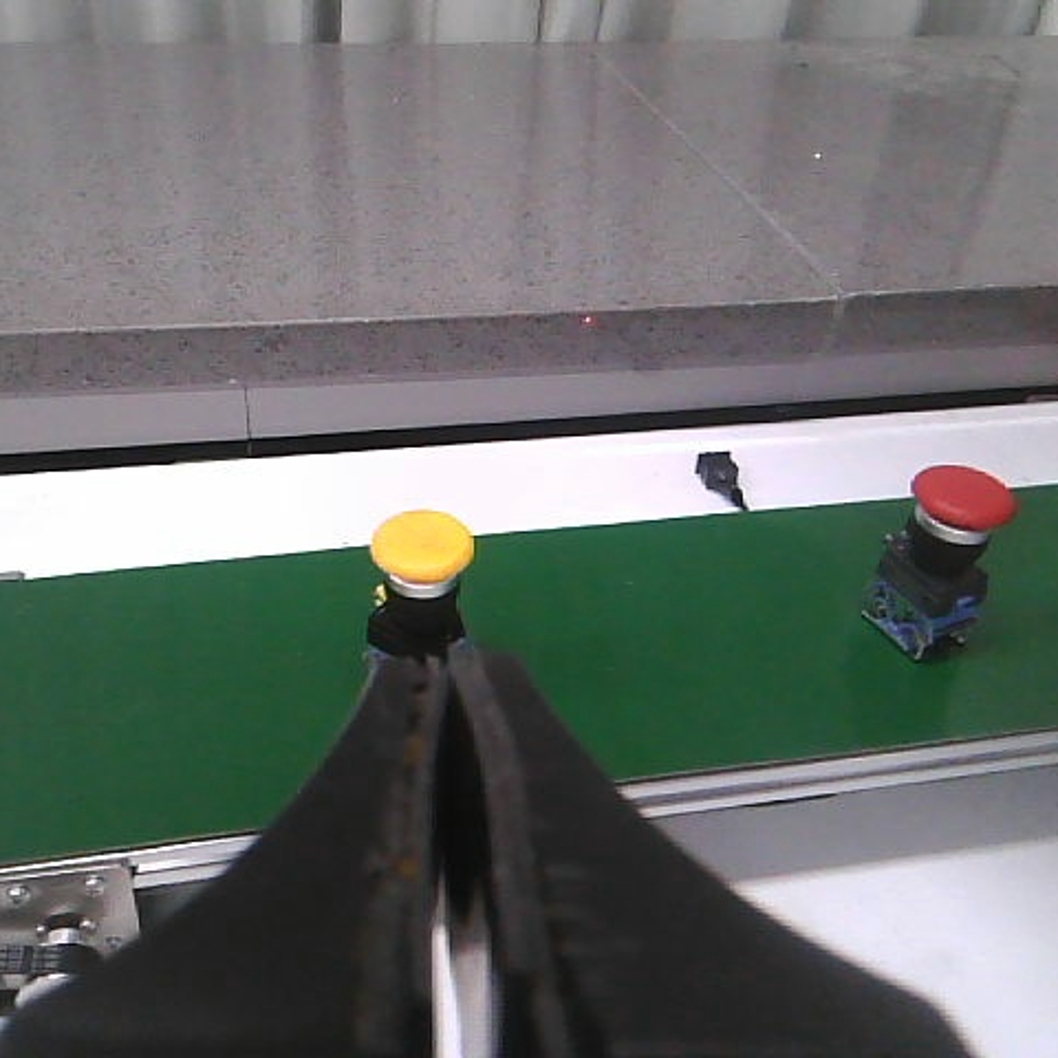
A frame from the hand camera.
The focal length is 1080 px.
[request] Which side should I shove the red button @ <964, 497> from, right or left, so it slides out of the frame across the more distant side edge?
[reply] right
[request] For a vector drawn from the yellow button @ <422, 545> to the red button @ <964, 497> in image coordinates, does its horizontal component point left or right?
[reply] right
